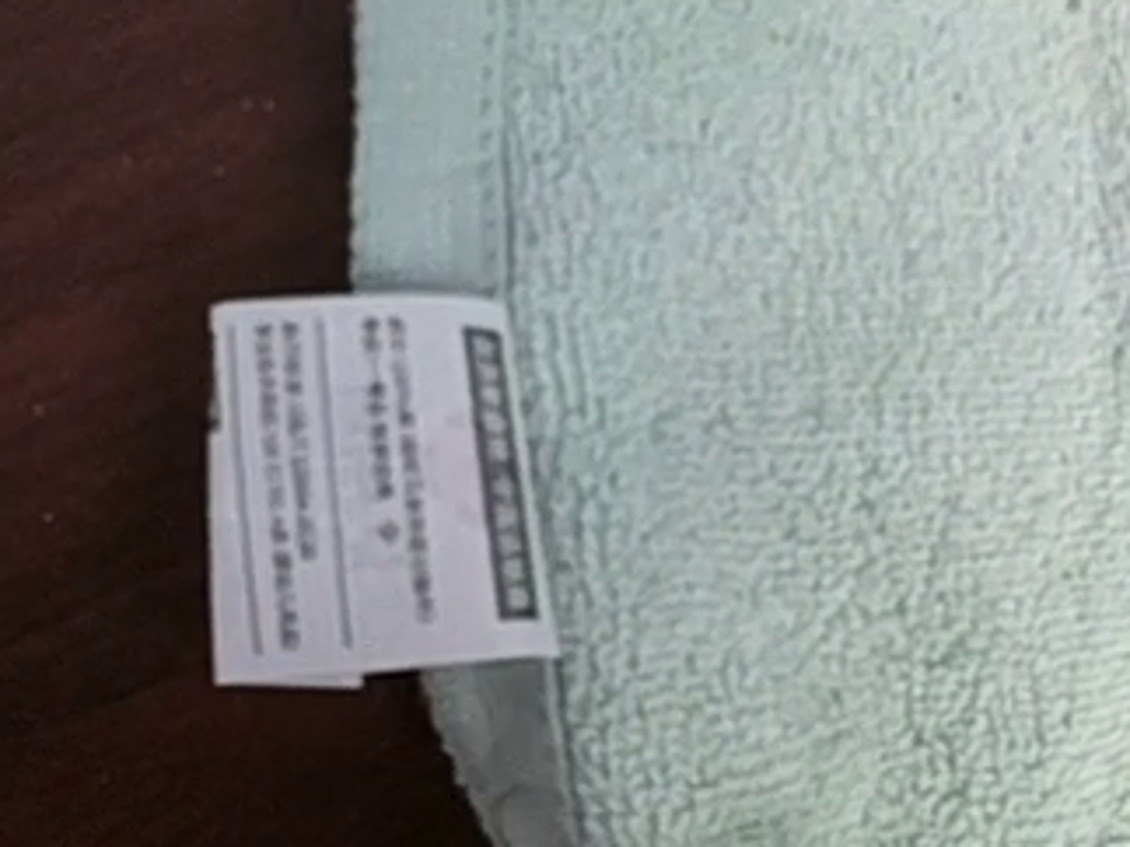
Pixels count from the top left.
The white care label at pixel (372, 484) measures 2.8 centimetres across.
Relative to the camera, the green towel at pixel (1033, 439) sits at a depth of 11.7 centimetres.
Taking depth into account, the white care label at pixel (372, 484) and the green towel at pixel (1033, 439) are 6.7 centimetres apart.
